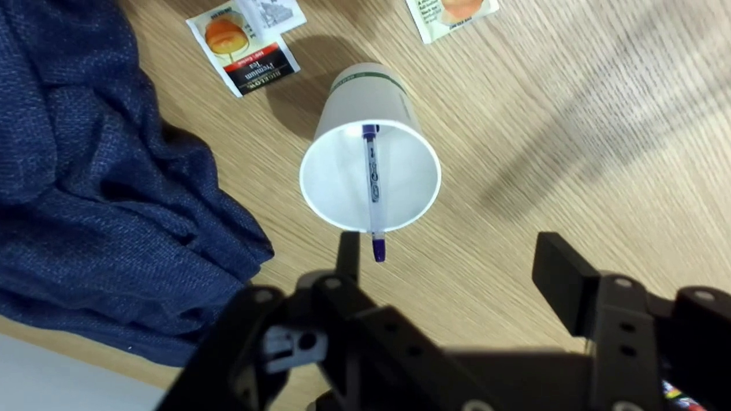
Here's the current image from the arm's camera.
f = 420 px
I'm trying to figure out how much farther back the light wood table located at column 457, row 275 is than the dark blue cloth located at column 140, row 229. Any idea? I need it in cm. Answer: 14.9
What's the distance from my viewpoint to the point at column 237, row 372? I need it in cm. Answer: 8.7
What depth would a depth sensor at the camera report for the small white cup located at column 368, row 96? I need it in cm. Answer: 26.3
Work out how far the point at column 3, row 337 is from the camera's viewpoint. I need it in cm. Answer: 55.6
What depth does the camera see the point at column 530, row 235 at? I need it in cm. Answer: 44.5
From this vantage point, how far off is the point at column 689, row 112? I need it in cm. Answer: 35.0
